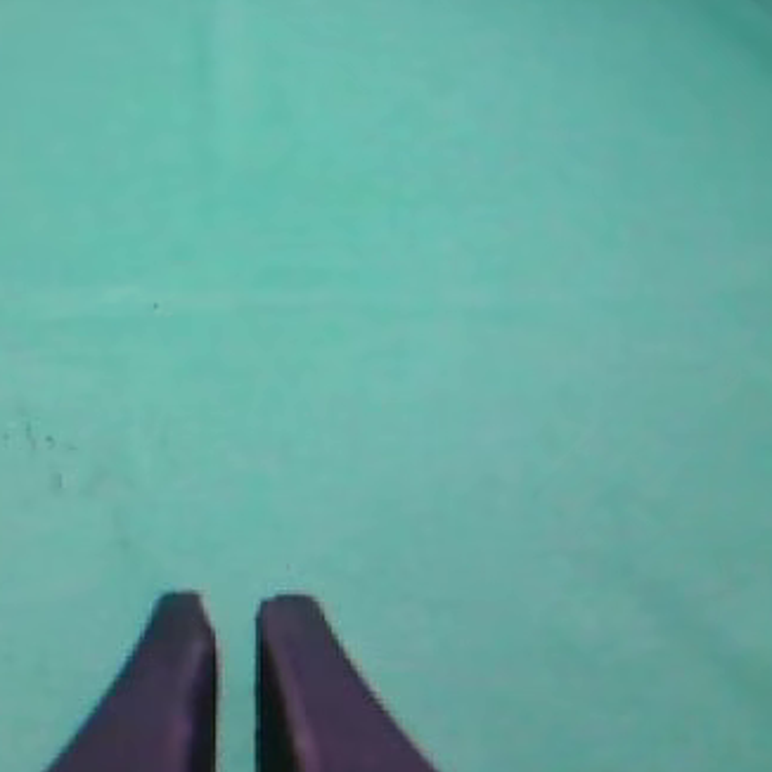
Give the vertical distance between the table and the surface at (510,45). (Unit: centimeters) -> 0.0 centimetres
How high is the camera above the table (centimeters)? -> 22.8 centimetres
